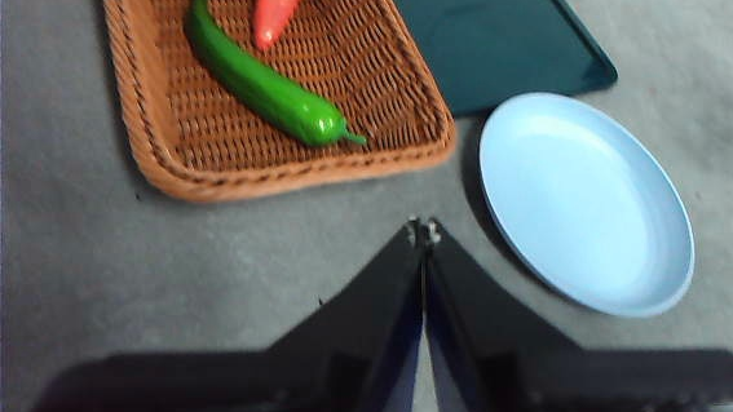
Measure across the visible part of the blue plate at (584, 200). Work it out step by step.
Physical span ≈ 20.1 cm
Edge pixels: (491, 113), (679, 300)
Span in pixels = √((679 - 491)² + (300 - 113)²) = 265 px
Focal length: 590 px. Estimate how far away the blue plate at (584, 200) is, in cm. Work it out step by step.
Depth = focal length · physical span / span in pixels = 590 · 20.1 / 265 = 44.8 cm
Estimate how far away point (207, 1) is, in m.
0.432
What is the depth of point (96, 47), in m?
0.385
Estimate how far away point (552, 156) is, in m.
0.510
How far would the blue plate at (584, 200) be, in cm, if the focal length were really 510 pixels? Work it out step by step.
Depth = focal length · physical span / span in pixels = 510 · 20.1 / 265 = 38.7 cm
